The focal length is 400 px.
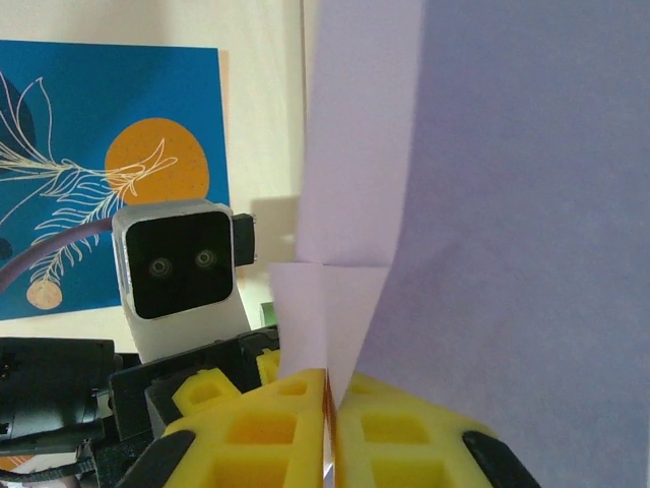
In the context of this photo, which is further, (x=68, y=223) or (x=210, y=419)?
(x=68, y=223)

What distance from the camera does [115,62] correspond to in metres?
0.60

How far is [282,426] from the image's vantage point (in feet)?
0.23

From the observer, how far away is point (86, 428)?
203mm

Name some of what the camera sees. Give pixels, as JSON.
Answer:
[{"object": "paper", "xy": [488, 204]}]

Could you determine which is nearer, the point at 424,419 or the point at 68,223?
the point at 424,419

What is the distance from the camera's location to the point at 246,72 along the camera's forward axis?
2.165ft

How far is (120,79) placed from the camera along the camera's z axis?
1.990 ft

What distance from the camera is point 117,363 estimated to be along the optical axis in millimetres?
221

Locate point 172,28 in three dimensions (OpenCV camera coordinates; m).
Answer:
(-0.234, -0.333, 0.614)

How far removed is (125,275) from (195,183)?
1.773 ft

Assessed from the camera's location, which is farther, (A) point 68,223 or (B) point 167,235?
(A) point 68,223

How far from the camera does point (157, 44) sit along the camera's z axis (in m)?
0.61

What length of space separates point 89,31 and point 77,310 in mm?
423

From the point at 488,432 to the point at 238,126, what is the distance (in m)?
0.67

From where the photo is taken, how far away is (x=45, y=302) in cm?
60.8

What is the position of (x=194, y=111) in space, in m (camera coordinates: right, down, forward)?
(-0.210, -0.216, 0.648)

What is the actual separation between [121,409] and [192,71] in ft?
1.99
